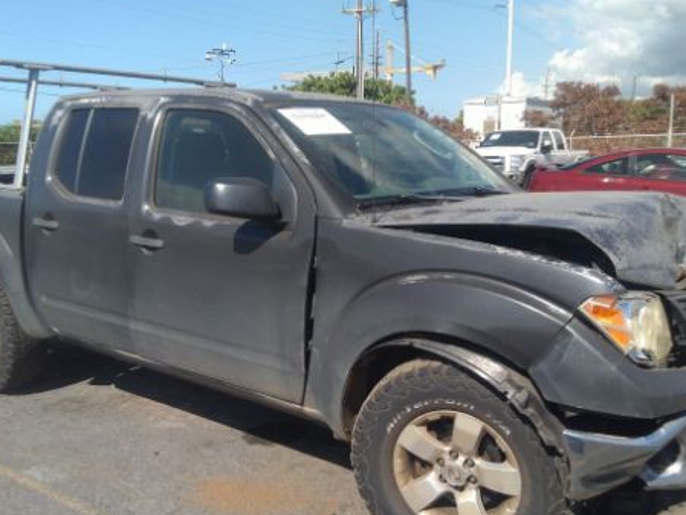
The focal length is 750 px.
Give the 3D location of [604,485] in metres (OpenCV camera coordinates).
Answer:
(0.85, 0.74, 2.42)

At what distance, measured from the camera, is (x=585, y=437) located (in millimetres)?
2408

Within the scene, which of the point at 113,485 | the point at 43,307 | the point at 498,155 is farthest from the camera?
the point at 498,155

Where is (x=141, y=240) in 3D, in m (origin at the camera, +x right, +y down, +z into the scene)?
(-0.98, -0.08, 3.69)

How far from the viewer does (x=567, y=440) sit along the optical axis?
243 cm

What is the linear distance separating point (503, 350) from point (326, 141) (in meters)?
1.38

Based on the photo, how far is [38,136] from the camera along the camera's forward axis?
4.40m

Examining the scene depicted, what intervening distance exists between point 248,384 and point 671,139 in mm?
25669

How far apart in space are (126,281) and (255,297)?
90 cm

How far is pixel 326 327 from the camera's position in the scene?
9.92 feet

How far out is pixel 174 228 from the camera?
3.56 m

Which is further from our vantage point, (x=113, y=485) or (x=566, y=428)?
(x=113, y=485)

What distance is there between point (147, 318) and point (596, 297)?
2.22 metres

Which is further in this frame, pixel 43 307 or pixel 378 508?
pixel 43 307

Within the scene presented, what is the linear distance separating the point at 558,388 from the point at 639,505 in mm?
926

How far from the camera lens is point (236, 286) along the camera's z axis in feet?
10.9

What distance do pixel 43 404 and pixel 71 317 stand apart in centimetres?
84

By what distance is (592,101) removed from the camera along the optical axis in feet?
113

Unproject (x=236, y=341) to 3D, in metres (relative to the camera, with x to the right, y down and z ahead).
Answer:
(-0.48, 0.37, 3.35)

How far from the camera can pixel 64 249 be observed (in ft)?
13.4

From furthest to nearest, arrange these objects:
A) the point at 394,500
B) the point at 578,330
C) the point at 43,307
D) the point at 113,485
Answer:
the point at 43,307 → the point at 113,485 → the point at 394,500 → the point at 578,330

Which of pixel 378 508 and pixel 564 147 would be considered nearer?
pixel 378 508

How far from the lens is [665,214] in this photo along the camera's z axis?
291 centimetres
